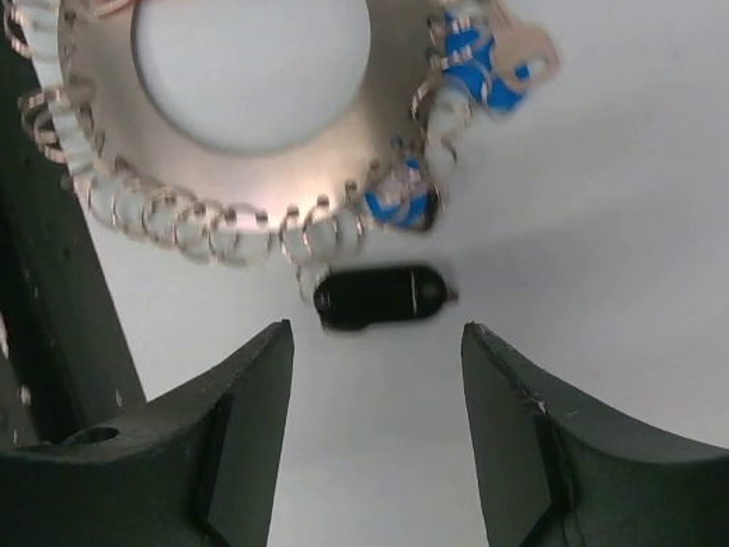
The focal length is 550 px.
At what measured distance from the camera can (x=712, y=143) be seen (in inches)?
7.91

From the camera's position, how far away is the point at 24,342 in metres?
0.213

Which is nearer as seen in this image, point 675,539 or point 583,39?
point 675,539

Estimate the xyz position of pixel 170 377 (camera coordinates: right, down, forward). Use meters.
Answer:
(-0.074, 0.040, 0.211)

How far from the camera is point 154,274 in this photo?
210 millimetres

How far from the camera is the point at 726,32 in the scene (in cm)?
19.9

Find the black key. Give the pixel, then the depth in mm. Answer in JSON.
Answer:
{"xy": [382, 298], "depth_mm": 202}

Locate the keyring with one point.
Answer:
[348, 143]

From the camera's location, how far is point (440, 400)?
0.682 ft

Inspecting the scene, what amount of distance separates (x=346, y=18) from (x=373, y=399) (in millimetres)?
143

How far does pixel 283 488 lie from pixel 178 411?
0.138 meters

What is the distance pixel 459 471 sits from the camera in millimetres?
209

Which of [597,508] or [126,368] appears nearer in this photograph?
[597,508]

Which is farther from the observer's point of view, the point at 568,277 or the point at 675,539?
the point at 568,277

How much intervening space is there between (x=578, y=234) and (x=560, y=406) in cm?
13.1

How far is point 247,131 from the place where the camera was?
206 millimetres

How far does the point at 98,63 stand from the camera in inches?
8.08

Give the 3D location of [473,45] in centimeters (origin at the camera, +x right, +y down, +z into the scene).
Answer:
(4.0, -8.4, 20.0)

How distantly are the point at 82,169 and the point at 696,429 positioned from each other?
25.5 centimetres
